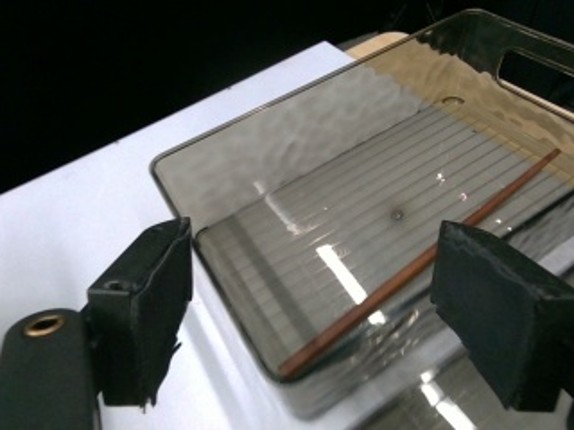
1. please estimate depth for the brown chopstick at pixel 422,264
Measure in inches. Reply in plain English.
Measured from the camera, the brown chopstick at pixel 422,264 is 9.6 in away.
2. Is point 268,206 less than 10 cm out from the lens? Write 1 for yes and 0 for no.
0
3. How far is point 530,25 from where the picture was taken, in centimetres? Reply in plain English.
Seen from the camera, point 530,25 lies at a depth of 109.8 cm.
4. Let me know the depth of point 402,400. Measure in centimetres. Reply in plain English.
Seen from the camera, point 402,400 lies at a depth of 20.0 cm.
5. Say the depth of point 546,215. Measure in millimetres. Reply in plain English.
Measured from the camera, point 546,215 is 174 mm away.
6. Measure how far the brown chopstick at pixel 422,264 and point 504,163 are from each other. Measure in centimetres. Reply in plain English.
Straight-line distance, the brown chopstick at pixel 422,264 to point 504,163: 11.1 cm.
